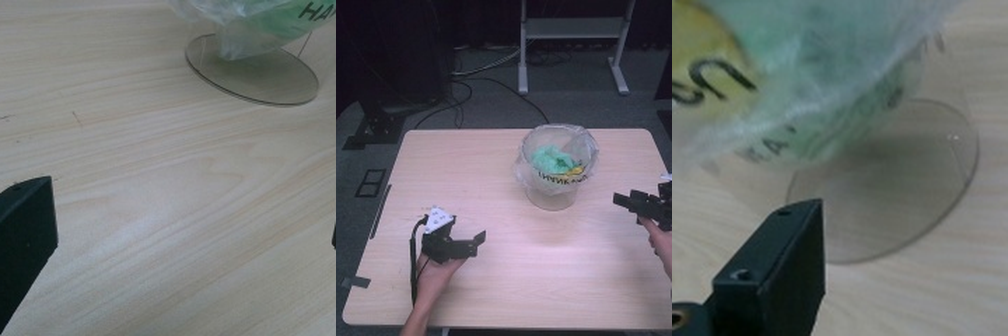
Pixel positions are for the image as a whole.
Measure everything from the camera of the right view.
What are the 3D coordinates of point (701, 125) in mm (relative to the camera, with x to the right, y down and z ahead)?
(-56, -17, 200)

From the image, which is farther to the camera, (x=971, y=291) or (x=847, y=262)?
(x=847, y=262)

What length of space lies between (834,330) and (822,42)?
0.14 metres

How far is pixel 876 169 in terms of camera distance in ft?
1.00

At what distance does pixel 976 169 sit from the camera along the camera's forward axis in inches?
10.35

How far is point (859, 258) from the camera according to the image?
25.9 cm

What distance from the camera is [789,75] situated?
18.8 centimetres

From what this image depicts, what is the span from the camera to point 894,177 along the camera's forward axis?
0.957ft

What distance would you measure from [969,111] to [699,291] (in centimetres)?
21.8

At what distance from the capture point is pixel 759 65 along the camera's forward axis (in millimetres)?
185

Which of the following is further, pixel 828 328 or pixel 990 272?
pixel 828 328

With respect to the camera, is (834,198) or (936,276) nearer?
(936,276)

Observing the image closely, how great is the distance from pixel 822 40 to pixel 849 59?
0.01 m

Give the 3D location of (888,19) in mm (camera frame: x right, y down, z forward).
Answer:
(21, -61, 187)

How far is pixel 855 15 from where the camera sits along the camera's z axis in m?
0.18

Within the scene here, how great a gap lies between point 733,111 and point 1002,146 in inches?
6.21

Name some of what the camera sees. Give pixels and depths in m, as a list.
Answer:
- plastic bag (770, 50): 0.183 m

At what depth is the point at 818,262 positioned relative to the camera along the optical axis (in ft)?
0.33
